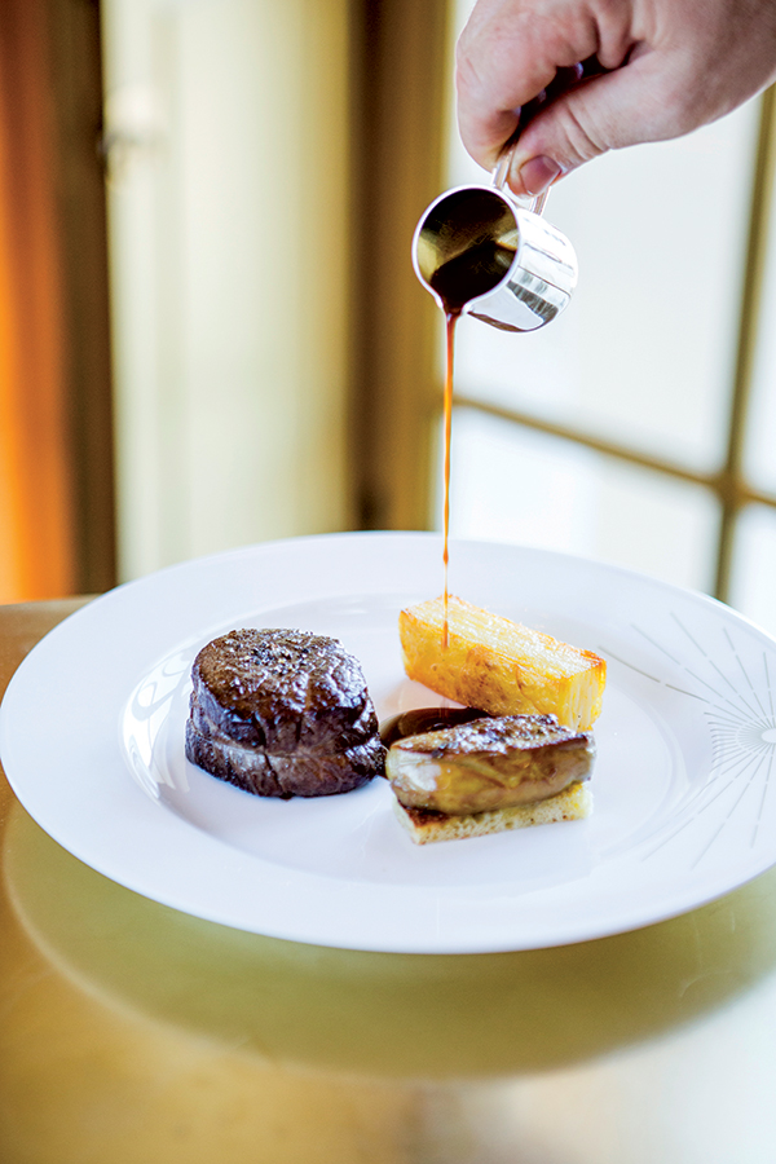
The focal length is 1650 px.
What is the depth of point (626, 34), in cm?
57.4
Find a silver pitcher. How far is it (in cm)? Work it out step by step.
Location: (494, 256)
Edge pixels: (427, 210), (565, 304)
Span in pixels = sqrt((565 - 427)^2 + (304 - 210)^2) = 167 px
Physical span ≈ 5.8 cm
Depth = focal length * physical span / span in pixels = 1650 * 5.8 / 167 = 57.3 cm
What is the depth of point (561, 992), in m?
0.447
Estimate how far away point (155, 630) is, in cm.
60.7
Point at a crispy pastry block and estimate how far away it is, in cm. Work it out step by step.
Location: (499, 665)
Edge pixels: (398, 629), (600, 699)
Span in pixels = sqrt((600 - 398)^2 + (699 - 629)^2) = 214 px
Physical span ≈ 7.6 cm
Depth = focal length * physical span / span in pixels = 1650 * 7.6 / 214 = 58.6 cm
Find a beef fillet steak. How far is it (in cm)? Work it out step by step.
Location: (282, 714)
Edge pixels: (192, 678), (383, 755)
Span in pixels = sqrt((383 - 192)^2 + (755 - 678)^2) = 206 px
Physical span ≈ 6.7 cm
Depth = focal length * physical span / span in pixels = 1650 * 6.7 / 206 = 53.7 cm
